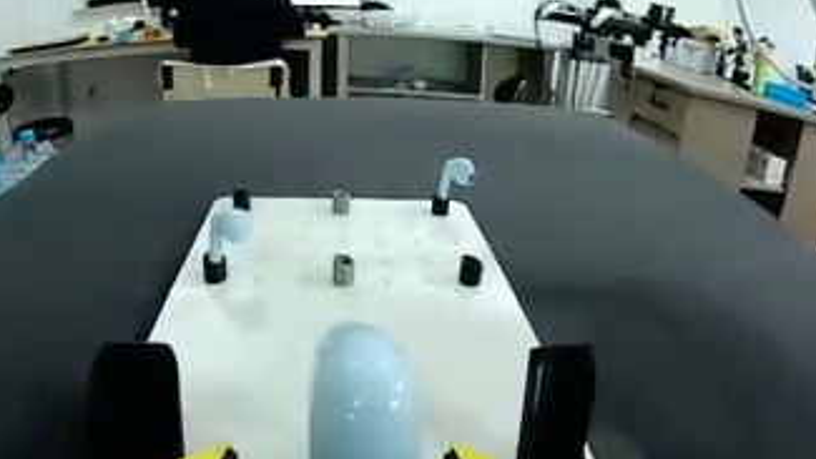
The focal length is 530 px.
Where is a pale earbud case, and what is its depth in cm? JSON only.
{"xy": [362, 437], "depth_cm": 9.6}
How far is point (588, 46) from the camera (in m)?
1.93
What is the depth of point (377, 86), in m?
2.43
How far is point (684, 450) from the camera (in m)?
0.15
